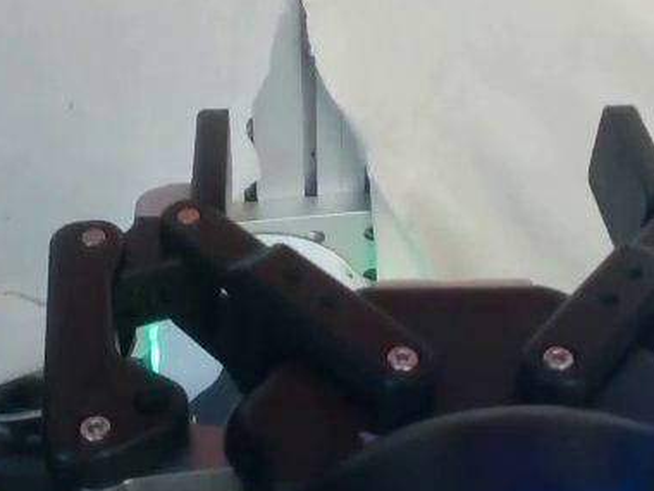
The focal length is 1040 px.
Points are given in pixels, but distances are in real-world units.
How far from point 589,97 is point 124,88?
0.288 metres

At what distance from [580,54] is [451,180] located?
11.4cm

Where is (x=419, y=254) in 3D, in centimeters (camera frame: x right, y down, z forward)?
(6.1, 0.6, 70.1)

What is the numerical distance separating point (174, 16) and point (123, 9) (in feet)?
0.094

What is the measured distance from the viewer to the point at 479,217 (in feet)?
2.382

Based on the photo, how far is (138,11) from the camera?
587 millimetres

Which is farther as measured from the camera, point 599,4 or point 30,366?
point 30,366

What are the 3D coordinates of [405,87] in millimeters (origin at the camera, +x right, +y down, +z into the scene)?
(48, -97, 644)

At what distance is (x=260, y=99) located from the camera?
0.637 m

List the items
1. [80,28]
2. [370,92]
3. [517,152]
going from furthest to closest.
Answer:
[517,152]
[370,92]
[80,28]

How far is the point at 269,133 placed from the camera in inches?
25.83

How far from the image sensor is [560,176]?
2.334ft

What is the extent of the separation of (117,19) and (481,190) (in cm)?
26.7

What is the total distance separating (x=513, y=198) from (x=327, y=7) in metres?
0.202

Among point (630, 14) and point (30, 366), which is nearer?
point (630, 14)

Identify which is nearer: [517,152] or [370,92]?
[370,92]

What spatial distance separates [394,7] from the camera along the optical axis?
60.7 centimetres

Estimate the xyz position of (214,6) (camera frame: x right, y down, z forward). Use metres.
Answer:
(-0.063, -0.134, 0.591)

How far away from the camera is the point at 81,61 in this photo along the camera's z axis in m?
0.604

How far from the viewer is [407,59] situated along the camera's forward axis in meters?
0.632

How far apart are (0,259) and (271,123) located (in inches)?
8.24

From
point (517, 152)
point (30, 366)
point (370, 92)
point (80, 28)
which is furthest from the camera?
point (30, 366)

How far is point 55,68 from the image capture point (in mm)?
605
